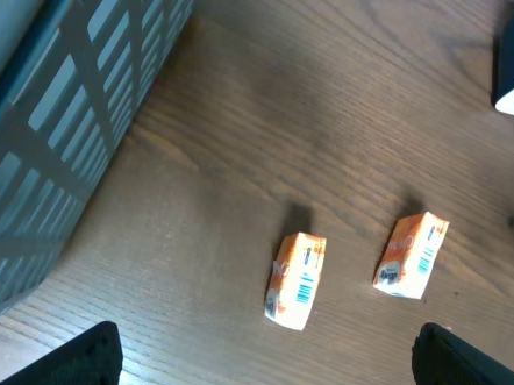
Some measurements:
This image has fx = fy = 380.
[request] Sideways, where's the printed barcode at 428,254 compared to the fingertips in mm?
[reply] 144mm to the right
[request] Distance the end effector must still advance to come level with the printed barcode at 428,254 in mm?
[reply] approximately 209mm
